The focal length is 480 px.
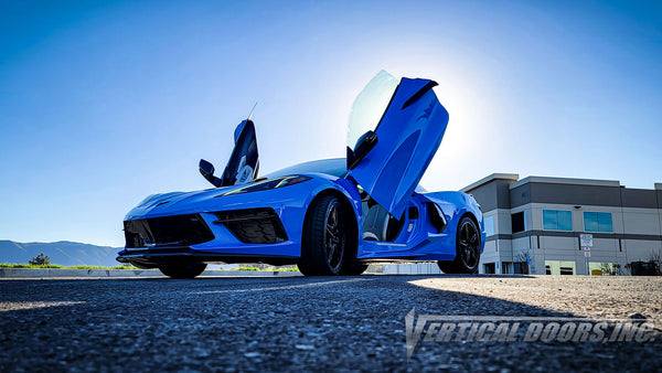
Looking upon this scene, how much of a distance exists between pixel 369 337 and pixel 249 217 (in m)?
3.00

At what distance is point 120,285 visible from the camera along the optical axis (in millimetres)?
3508

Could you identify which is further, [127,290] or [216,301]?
[127,290]

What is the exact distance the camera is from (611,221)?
33.6m

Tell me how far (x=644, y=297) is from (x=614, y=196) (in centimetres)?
3599

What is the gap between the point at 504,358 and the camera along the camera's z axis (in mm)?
1182

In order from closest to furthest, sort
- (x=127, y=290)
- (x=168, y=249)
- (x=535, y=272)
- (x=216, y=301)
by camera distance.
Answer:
1. (x=216, y=301)
2. (x=127, y=290)
3. (x=168, y=249)
4. (x=535, y=272)

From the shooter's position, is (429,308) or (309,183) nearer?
(429,308)

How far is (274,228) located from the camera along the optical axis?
4340mm

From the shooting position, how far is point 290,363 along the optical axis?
1.14m

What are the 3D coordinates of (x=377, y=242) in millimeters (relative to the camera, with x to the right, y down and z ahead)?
(560, 666, 5730)

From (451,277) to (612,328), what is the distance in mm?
3443

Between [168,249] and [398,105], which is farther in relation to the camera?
[398,105]

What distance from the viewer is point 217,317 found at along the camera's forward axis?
176 cm

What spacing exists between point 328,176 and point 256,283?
67.1 inches

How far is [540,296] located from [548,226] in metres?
33.1

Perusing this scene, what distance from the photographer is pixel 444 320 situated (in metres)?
1.72

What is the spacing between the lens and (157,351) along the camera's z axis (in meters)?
1.22

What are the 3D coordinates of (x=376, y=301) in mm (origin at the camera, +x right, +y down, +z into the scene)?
(215, 541, 2252)

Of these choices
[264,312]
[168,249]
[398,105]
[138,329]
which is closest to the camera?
[138,329]

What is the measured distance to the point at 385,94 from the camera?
617 cm

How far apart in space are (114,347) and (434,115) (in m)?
5.55

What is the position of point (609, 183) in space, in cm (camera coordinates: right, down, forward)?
(1959, -19, 3372)
